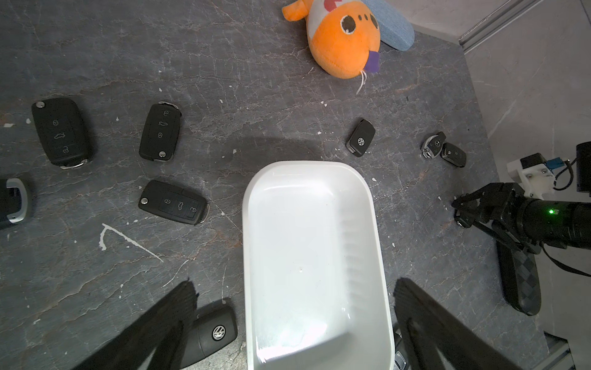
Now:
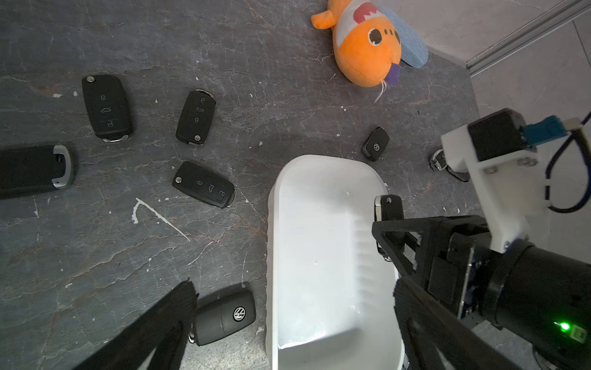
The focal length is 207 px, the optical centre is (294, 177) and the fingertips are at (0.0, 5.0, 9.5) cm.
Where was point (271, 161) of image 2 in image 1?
[246, 169]
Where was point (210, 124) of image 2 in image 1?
[178, 137]
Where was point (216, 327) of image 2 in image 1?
[195, 349]
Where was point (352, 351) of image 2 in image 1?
[343, 356]
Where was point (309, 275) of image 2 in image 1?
[294, 283]
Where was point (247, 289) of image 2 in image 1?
[228, 306]
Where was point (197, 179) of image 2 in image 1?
[165, 197]
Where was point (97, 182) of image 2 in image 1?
[59, 211]
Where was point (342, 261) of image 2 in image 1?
[329, 265]
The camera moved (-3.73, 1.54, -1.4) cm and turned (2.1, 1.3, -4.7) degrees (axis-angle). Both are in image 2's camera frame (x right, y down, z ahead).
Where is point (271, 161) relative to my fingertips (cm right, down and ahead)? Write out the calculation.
In image 1: (246, 169)
Lens distortion: small
Corrected for the turn = (246, 169) rotated by (-2.1, -1.3, 4.7) degrees = (242, 172)
Disparity in x = 242 − 271 = -29 px
Pixels from centre = 242 − 294 = -52 px
Depth = (focal length × move right − pixels from centre × move ahead) / disparity = (207 × (-3.73) − (-52) × (-1.4)) / (-29) = (-772.11 − 72.8) / (-29) = -844.91 / (-29) = 29.1 cm
Right of the camera ≈ -3.3 cm
Down from the camera ≈ -2.1 cm
From the fingertips = (right, down, depth) − fingertips = (-3.3, -2.1, 29.1) − (0.0, 5.0, 9.5) = (-3.3, -7.1, 19.6) cm
Between the fingers? no
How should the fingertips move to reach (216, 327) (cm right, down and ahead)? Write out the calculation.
In image 1: (195, 349)
Lens distortion: small
Corrected for the turn = (195, 349) rotated by (-2.1, -1.3, 4.7) degrees = (171, 355)
Disparity in x = 171 − 216 = -45 px
Pixels from centre = 171 − 294 = -123 px
Depth = (focal length × move right − pixels from centre × move ahead) / disparity = (207 × (-3.73) − (-123) × (-1.4)) / (-45) = (-772.11 − 172.2) / (-45) = -944.31 / (-45) = 21.0 cm
Right of the camera ≈ -7.9 cm
Down from the camera ≈ 14.3 cm
From the fingertips = (right, down, depth) − fingertips = (-7.9, 14.3, 21.0) − (0.0, 5.0, 9.5) = (-7.9, 9.3, 11.5) cm
Between the fingers? no
